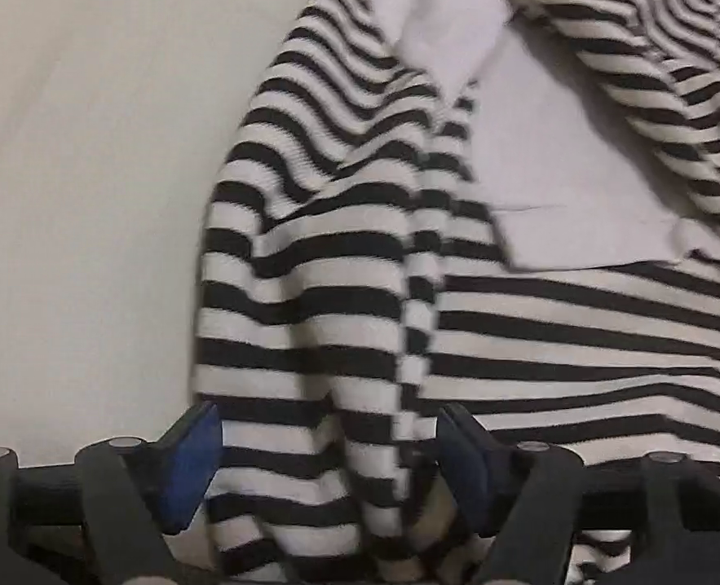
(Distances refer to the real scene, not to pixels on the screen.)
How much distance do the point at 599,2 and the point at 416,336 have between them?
0.201 meters

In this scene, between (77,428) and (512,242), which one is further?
(512,242)

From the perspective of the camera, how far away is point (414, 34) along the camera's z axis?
0.258m

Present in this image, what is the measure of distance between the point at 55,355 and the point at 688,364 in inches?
9.94

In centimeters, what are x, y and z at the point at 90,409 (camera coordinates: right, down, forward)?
(-8.1, 3.6, 17.0)

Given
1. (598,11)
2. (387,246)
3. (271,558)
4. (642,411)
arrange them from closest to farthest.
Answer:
(271,558), (387,246), (642,411), (598,11)

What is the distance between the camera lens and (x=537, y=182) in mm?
255

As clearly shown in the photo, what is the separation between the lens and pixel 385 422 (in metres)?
0.172

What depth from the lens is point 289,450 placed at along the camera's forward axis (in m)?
0.174

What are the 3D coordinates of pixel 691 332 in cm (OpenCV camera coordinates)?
(15.2, 2.0, 25.1)

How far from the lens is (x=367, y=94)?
0.235 metres

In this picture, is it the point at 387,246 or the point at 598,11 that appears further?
the point at 598,11

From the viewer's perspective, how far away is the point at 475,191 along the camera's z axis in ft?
0.793

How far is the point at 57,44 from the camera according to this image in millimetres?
202

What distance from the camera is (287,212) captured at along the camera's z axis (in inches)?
7.95

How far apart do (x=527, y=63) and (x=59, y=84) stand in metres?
0.213

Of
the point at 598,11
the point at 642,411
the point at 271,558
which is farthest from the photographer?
the point at 598,11

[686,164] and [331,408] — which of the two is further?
[686,164]

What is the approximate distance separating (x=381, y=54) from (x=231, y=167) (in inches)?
3.64

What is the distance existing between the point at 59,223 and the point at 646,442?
9.09 inches

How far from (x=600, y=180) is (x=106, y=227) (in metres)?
0.215

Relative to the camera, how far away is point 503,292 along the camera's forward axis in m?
0.229

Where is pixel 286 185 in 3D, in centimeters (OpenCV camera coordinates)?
(-2.5, -3.7, 20.5)
